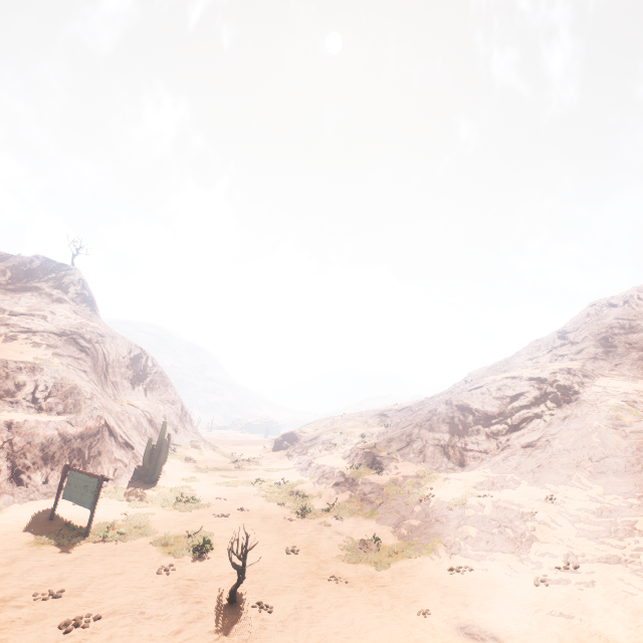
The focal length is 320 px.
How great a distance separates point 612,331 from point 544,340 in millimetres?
7819

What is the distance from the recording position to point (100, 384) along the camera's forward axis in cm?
3028

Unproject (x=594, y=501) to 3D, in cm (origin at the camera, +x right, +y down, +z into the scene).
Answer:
(1082, 715, 1275)

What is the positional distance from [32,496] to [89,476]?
16.7 feet

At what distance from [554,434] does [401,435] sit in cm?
1255

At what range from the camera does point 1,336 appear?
24.0m

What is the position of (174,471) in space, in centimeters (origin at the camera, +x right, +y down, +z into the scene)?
(-1208, 1233, 2639)

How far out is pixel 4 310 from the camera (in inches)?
1168

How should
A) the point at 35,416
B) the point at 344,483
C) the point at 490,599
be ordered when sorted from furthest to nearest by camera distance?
the point at 344,483
the point at 35,416
the point at 490,599

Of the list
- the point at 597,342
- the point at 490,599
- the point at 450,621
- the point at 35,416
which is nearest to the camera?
the point at 450,621

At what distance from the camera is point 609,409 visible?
18.0 m

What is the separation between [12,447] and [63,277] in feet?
98.5

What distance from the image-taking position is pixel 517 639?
7285 millimetres

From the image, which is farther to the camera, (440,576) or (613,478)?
(613,478)

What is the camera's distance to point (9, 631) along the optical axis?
730cm

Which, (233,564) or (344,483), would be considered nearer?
(233,564)

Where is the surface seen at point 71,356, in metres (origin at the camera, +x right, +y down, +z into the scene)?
(-20.63, 2.86, 26.56)

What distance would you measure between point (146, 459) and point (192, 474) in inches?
229

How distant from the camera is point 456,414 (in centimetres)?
2667

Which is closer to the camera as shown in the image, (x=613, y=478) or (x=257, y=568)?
(x=257, y=568)

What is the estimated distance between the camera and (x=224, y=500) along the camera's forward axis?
64.4 feet

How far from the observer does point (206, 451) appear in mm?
36781

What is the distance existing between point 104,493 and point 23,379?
8.71m
